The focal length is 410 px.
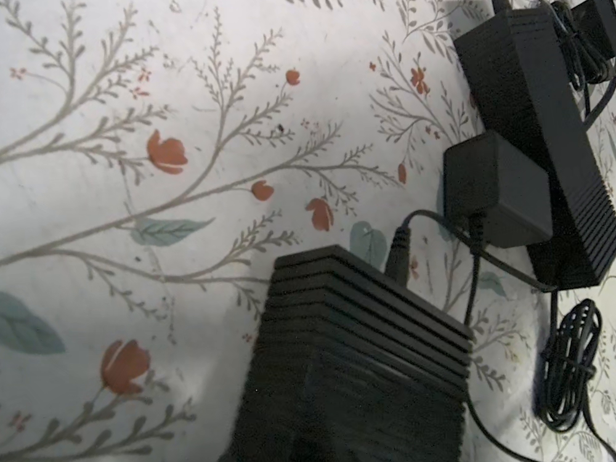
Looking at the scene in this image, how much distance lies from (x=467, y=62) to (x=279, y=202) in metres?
0.155

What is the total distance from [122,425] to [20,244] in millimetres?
44

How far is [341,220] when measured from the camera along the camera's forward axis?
5.96 inches

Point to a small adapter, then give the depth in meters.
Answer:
[494,198], 0.177 meters

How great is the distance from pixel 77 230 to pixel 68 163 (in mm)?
15

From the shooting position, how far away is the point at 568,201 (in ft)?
0.726

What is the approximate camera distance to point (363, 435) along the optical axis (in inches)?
4.04

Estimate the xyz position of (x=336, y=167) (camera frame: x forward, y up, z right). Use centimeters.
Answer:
(15.5, 2.2, 1.0)

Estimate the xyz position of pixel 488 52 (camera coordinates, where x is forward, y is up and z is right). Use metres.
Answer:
(0.223, 0.086, 0.092)

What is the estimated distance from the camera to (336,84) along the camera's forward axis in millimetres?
164

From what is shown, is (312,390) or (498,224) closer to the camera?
(312,390)

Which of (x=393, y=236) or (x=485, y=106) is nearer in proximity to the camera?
(x=393, y=236)

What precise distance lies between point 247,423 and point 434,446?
0.054 metres

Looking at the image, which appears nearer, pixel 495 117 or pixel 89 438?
pixel 89 438

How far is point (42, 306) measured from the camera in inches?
3.44

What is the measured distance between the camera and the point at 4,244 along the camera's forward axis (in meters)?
0.085

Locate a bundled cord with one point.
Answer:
(571, 371)

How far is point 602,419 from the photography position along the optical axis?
26.0 cm

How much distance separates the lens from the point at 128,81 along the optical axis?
0.110 metres
